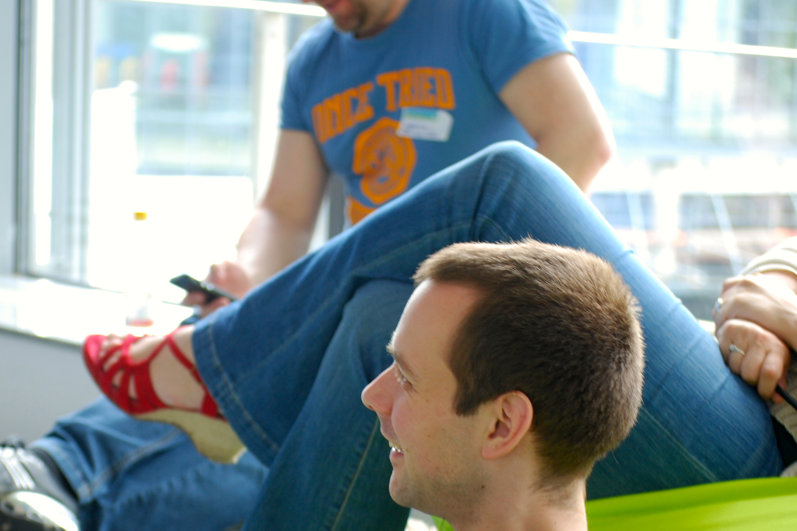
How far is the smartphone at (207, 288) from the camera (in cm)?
365.0
